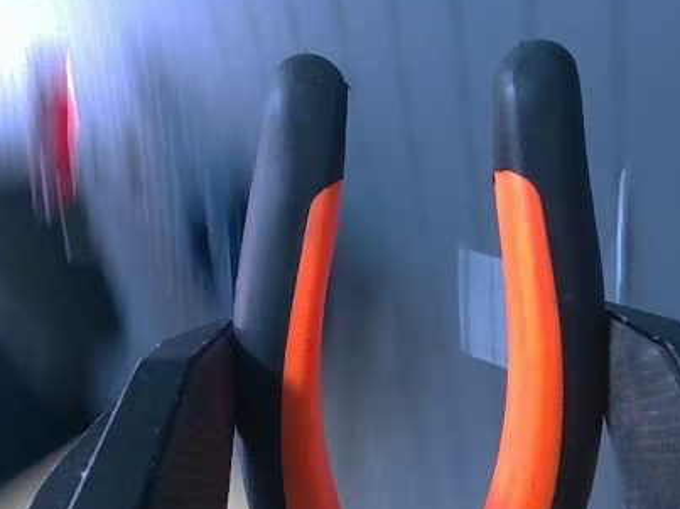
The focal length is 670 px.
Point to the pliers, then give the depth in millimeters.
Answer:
(530,361), 88 millimeters

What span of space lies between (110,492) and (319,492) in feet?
0.112

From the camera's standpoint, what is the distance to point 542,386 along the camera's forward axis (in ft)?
0.283

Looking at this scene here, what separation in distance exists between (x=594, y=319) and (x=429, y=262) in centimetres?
27.6

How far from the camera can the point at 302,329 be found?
0.092 m

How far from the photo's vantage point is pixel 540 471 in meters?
0.084

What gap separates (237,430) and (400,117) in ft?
0.870

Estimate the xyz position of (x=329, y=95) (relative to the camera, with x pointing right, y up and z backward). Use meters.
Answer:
(-0.002, 0.024, -0.103)

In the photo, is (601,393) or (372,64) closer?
(601,393)

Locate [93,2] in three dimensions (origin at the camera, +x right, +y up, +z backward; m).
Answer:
(-0.170, 0.174, -0.467)

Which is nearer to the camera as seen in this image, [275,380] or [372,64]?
[275,380]

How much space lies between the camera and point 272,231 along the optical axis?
3.67 inches

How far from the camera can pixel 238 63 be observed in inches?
15.59

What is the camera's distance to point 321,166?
0.321 ft

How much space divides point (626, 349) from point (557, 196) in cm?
2.3

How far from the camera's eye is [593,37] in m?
0.254

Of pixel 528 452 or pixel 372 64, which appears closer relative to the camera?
pixel 528 452

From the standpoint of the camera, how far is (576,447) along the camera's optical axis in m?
0.086
